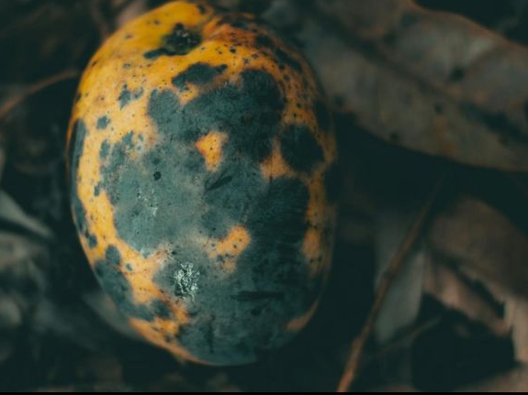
the twig near (x=387, y=287) camera distance - 257 millimetres.
the brown leaf near (x=491, y=250) observed depth - 250 millimetres.
the rotting mango near (x=205, y=181) observed depth - 208 millimetres.
distance between the brown leaf near (x=491, y=250) and the rotting mango near (x=205, y=181) - 99 millimetres.
